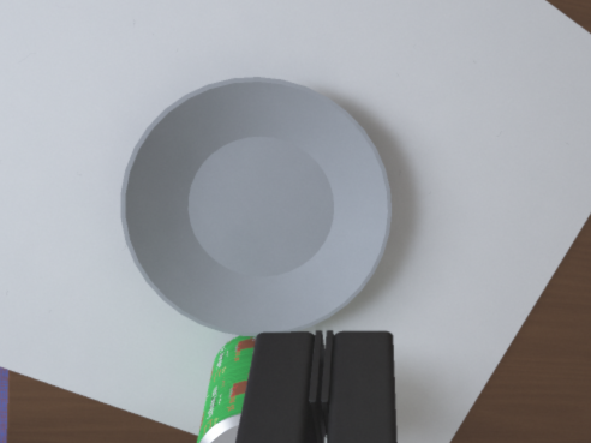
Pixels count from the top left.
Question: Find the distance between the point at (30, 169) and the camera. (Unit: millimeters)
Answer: Looks like 398mm.

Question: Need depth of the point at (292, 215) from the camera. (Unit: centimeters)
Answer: That's 40.9cm.

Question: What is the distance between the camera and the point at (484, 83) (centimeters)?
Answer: 39.7cm from the camera.

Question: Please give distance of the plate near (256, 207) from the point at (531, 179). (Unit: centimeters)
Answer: 22.0cm or so.

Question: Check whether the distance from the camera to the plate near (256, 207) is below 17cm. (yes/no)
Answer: no

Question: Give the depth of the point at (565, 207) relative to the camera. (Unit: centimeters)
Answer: Around 42.2cm.

